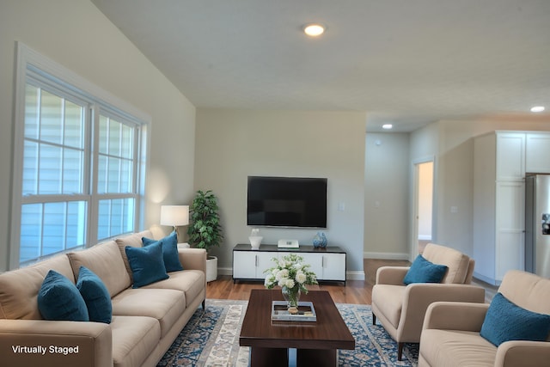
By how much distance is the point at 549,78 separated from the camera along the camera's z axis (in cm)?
366

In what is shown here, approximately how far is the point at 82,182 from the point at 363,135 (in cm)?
408

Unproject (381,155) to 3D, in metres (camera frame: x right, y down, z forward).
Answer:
(2.20, -0.56, 7.01)

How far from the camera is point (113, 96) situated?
9.53 feet

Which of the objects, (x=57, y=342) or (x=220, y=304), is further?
(x=220, y=304)

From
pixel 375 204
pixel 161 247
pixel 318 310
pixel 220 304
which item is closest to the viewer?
pixel 318 310

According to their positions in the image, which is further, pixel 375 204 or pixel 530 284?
pixel 375 204

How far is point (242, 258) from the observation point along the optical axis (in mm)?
4965

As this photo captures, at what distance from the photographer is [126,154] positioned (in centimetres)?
353

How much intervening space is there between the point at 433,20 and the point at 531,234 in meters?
4.02

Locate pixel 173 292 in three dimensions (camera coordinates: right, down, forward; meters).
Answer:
(-0.82, 0.88, 2.75)

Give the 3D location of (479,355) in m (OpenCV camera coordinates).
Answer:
(1.13, 0.95, 1.90)

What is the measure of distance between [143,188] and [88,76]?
1.44 m

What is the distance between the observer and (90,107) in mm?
2773

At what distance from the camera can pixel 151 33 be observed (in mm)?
2910

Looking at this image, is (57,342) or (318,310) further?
(318,310)

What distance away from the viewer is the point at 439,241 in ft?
18.6

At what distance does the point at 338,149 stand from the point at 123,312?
3.96 m

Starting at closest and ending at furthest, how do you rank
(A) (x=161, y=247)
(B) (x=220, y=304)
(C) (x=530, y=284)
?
(C) (x=530, y=284), (A) (x=161, y=247), (B) (x=220, y=304)

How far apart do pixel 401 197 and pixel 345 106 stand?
282cm

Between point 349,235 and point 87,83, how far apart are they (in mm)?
4158

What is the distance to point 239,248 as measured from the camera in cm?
500

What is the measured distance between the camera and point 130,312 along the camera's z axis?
2324 mm
